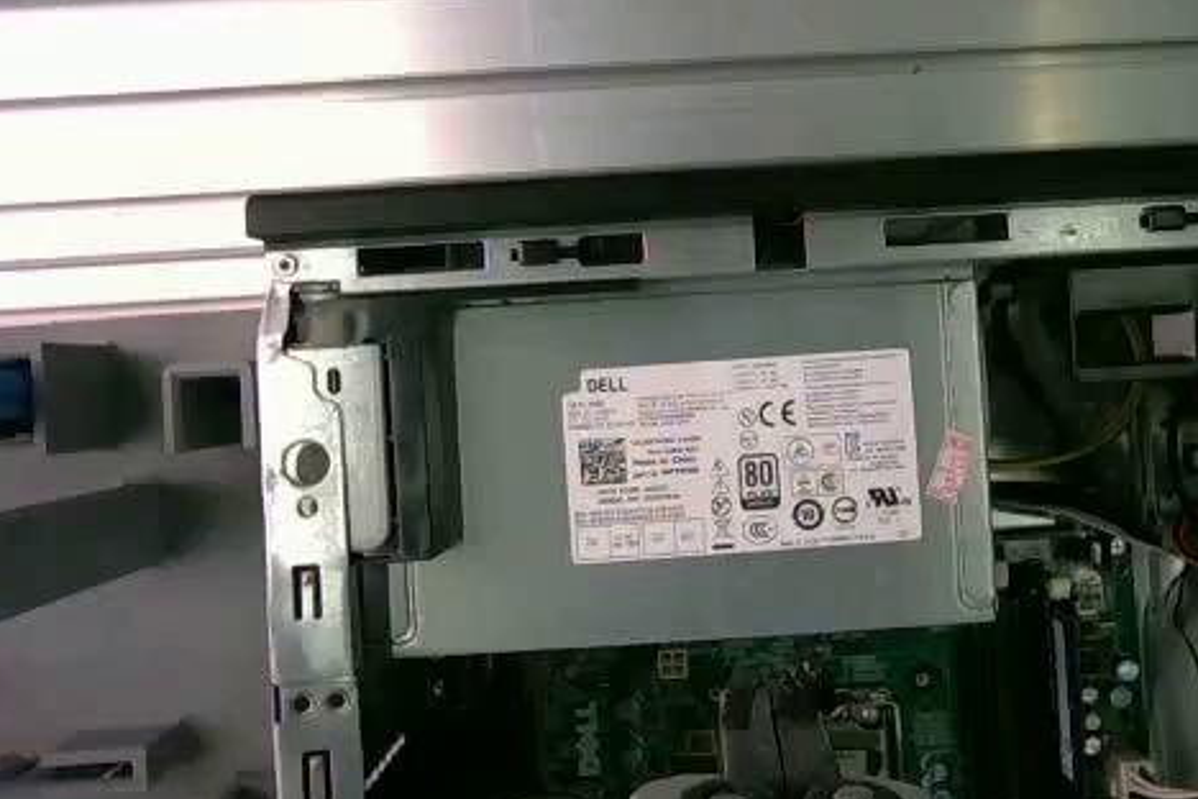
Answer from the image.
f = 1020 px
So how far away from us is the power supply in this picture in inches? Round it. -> roughly 9 inches
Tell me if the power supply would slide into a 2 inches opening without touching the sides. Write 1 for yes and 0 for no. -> 0
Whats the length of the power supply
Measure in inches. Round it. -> roughly 4 inches
